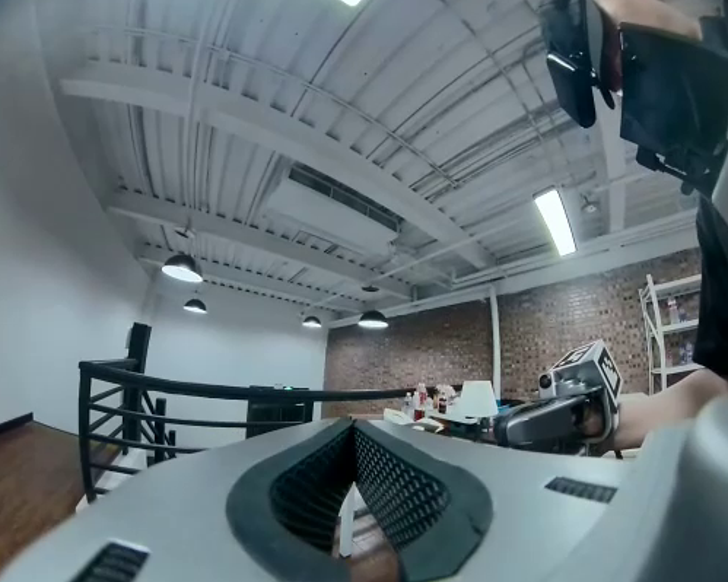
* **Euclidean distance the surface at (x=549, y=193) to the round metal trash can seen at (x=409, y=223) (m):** Can't see any round metal trash can.
* **farther from viewpoint the surface at (x=470, y=204) vs the surface at (x=419, y=288):** surface at (x=419, y=288)
* **measured depth of the surface at (x=162, y=346) (m):** 3.77
* **camera depth of the black railing seen at (x=190, y=390) (m):** 0.95
